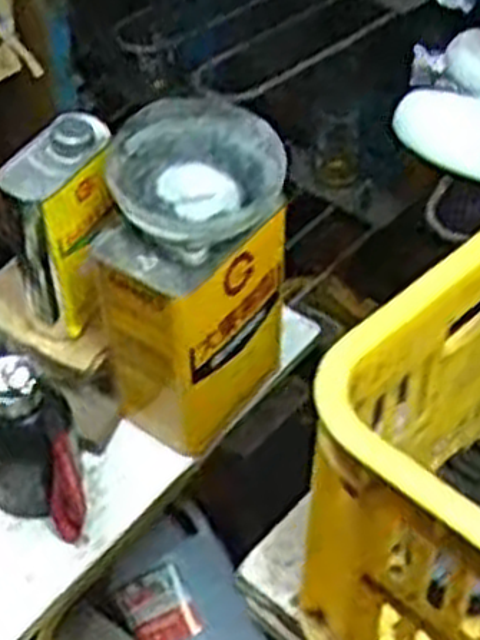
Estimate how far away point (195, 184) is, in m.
0.971
